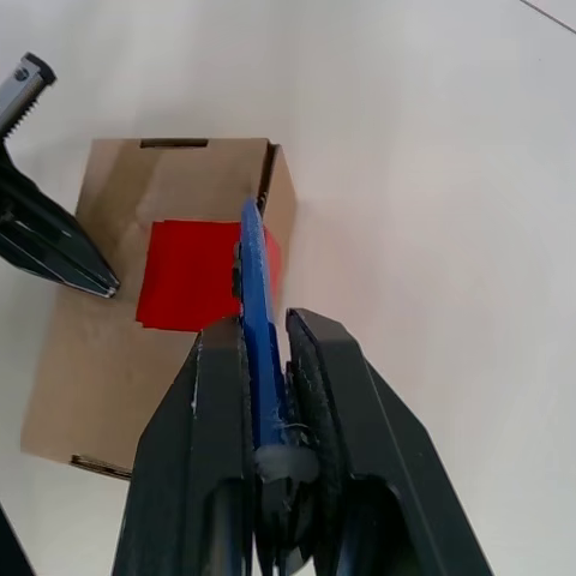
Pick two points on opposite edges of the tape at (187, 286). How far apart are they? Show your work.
Actual span ≈ 4.6 cm
Opposite edges: (187, 221), (187, 330)
Apparent span = 330 − 221 = 109 px
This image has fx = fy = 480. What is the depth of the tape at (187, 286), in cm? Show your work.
Distance = focal length × actual span / apparent span = 480 × 4.6 / 109 = 20.3 cm
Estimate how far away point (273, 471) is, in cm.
6.3
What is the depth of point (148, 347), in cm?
19.2
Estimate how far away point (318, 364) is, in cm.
7.3
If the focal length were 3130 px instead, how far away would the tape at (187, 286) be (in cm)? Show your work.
Distance = focal length × actual span / apparent span = 3130 × 4.6 / 109 = 132.1 cm
